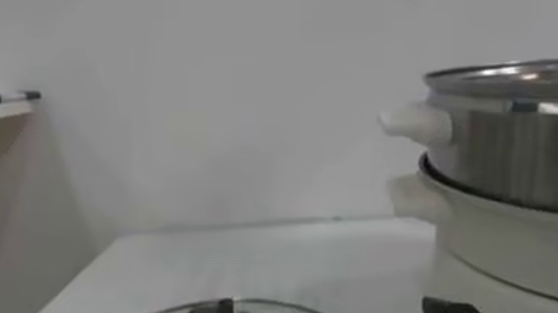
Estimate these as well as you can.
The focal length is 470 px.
I'm about to grab the white handle at (417,201). How wide is it in cm? A rough figure will do. Tell me briefly.
Just about 3 cm.

